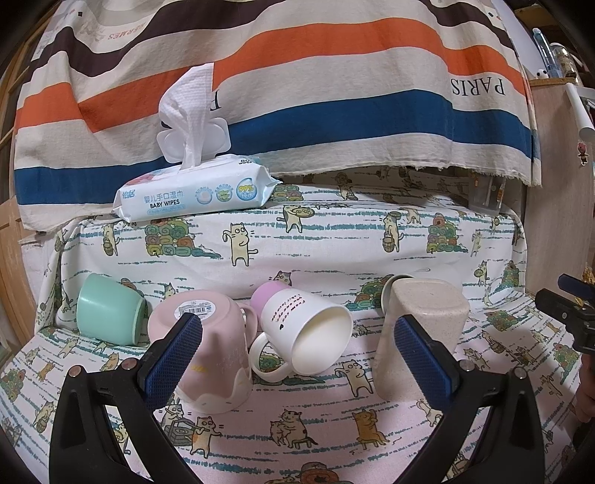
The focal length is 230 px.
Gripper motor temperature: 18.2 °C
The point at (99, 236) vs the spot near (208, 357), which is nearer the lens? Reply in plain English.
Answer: The spot near (208, 357) is the nearer one.
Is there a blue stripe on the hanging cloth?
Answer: Yes, the hanging cloth has a blue stripe.
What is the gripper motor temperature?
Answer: The gripper motor temperature is 18.2 °C.
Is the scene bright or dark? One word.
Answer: Bright
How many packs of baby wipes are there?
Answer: There is one pack of baby wipes.
